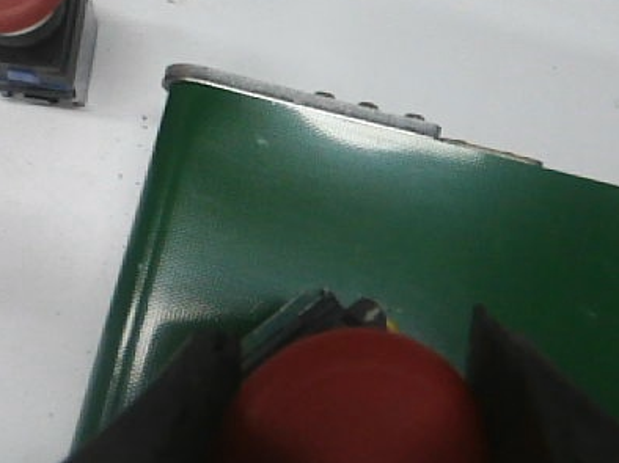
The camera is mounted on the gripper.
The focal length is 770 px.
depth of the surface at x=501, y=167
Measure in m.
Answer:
0.225 meters
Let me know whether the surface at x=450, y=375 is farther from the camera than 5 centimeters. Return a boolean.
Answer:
true
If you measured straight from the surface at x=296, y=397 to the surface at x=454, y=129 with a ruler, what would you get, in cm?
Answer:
21.0 centimeters
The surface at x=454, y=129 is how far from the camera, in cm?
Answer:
29.8 centimeters
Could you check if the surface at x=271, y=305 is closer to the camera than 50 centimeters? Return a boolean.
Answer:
true
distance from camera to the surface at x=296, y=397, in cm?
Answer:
10.6 centimeters
